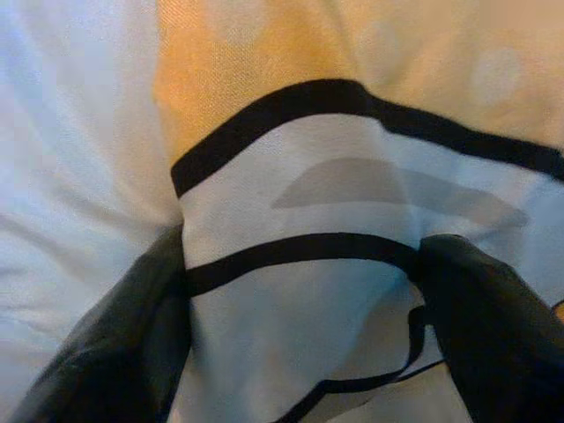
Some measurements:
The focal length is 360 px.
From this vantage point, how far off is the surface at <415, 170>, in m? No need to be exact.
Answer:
~0.09 meters
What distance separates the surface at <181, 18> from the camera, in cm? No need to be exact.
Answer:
~7 centimeters
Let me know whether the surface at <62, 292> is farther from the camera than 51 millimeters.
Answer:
yes
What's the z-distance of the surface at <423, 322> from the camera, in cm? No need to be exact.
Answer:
~10 centimeters
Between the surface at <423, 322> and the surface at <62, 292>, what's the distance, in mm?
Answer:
~105 millimeters
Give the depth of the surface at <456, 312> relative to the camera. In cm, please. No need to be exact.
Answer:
~8 centimeters
